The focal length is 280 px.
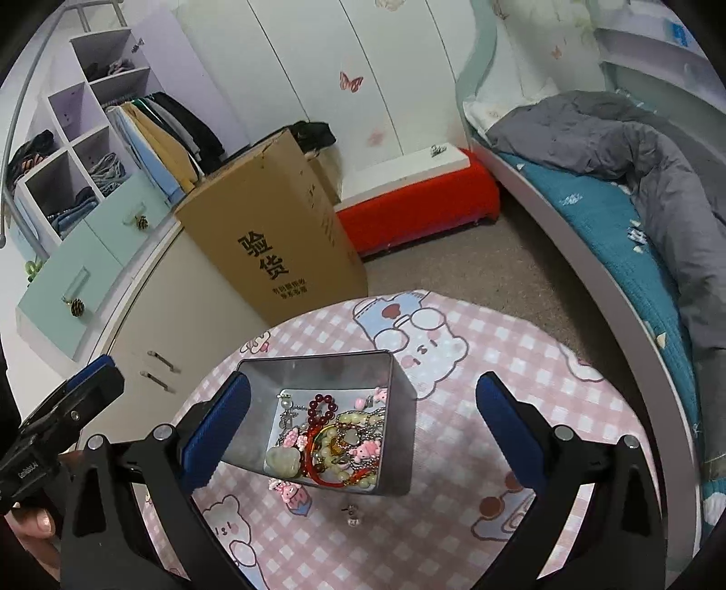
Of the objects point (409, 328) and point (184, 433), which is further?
point (409, 328)

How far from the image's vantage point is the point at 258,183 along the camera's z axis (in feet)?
2.509

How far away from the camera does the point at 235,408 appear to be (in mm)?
91

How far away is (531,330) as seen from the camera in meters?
0.210

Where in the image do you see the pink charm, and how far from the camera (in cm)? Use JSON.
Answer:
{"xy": [291, 493], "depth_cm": 19.1}

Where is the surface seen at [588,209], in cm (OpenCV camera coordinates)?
(66.9, -25.6, 60.0)

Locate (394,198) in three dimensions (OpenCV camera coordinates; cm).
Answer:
(14.2, -43.3, 119.4)

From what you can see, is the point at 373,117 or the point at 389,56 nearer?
the point at 389,56

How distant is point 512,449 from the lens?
0.233ft

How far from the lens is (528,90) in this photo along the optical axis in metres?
1.014

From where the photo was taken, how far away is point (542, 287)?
978 millimetres

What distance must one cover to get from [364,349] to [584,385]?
0.205 m

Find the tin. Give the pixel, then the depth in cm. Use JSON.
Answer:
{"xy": [399, 400], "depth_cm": 17.5}

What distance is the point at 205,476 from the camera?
0.201ft

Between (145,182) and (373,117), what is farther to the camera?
(373,117)

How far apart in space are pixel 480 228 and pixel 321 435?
1378 millimetres

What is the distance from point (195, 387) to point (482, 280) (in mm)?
1183

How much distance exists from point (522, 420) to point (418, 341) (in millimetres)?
176

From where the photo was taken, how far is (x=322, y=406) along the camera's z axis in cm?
23.9
